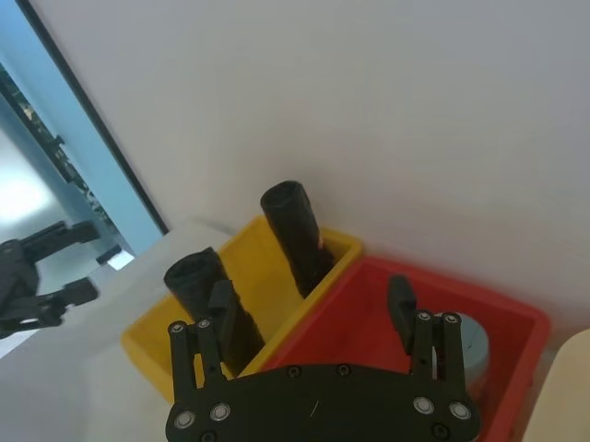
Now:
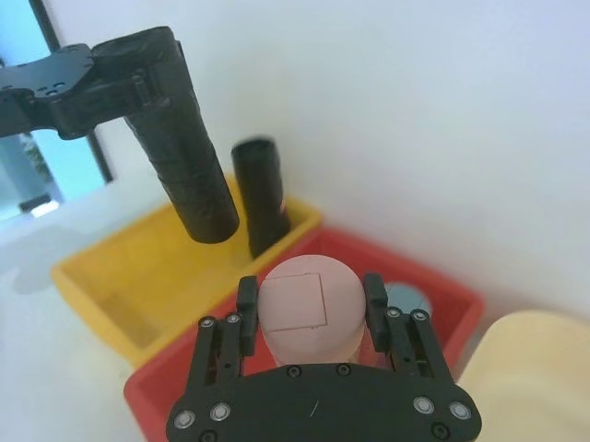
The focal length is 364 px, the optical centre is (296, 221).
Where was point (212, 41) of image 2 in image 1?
[227, 96]
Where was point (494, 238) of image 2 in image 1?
[550, 248]
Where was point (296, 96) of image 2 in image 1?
[314, 133]
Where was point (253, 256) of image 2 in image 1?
[303, 294]
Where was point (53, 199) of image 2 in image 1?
[122, 249]
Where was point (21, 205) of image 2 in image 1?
[98, 260]
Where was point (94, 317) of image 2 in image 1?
[162, 380]
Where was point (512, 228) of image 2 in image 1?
[568, 236]
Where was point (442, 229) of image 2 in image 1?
[491, 244]
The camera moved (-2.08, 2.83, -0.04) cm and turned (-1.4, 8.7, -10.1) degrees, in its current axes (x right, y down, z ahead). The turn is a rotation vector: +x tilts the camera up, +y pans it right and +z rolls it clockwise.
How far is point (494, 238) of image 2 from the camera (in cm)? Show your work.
Same point in image 1: (550, 248)
Lens distortion: small
Without the rotation = (550, 248) rotated by (1.4, -8.7, 10.1) degrees = (468, 273)
Parallax in y = 273 - 238 = 35 px
Pixels from centre = 273 - 221 = 52 px
Depth = (focal length × move down - pixels from centre × move ahead) / parallax = (364 × 2.83 - 52 × (-0.04)) / 35 = (1030.12 - (-2.08)) / 35 = 1032.2 / 35 = 29.5 cm
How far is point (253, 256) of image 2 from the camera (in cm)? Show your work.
Same point in image 1: (303, 294)
Lens distortion: small
Without the rotation = (303, 294) rotated by (1.4, -8.7, 10.1) degrees = (236, 281)
Parallax in y = 281 - 256 = 25 px
Pixels from centre = 281 - 221 = 60 px
Depth = (focal length × move down - pixels from centre × move ahead) / parallax = (364 × 2.83 - 60 × (-0.04)) / 25 = (1030.12 - (-2.4)) / 25 = 1032.52 / 25 = 41.3 cm
